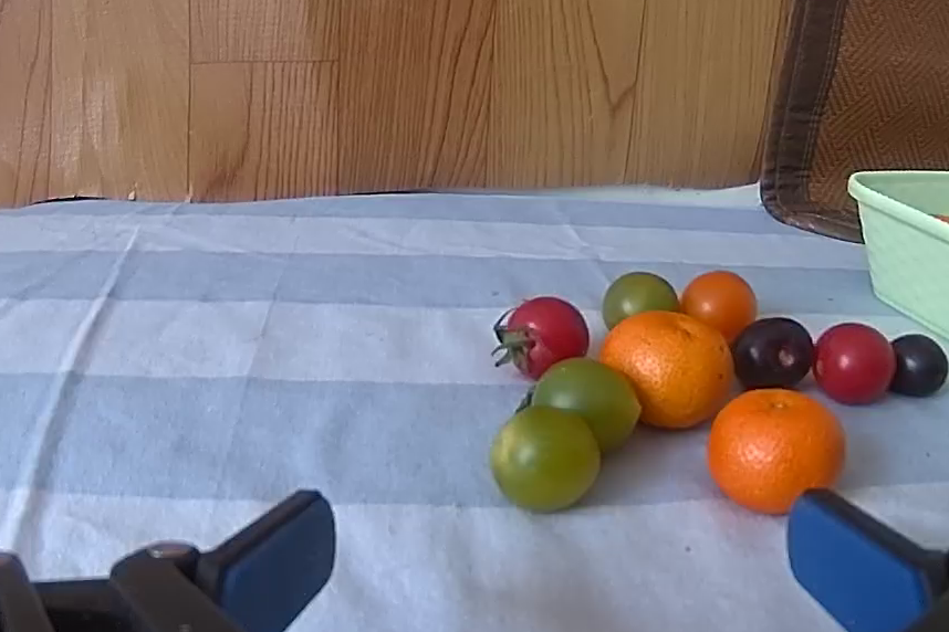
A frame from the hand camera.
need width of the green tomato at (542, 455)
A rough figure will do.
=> The breadth of the green tomato at (542, 455) is about 3 cm.
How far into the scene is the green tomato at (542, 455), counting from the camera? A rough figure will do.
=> The distance between the lens and the green tomato at (542, 455) is 21 cm.
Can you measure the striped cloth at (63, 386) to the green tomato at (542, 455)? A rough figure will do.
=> Measured in 3D, the distance from the striped cloth at (63, 386) to the green tomato at (542, 455) is 16 cm.
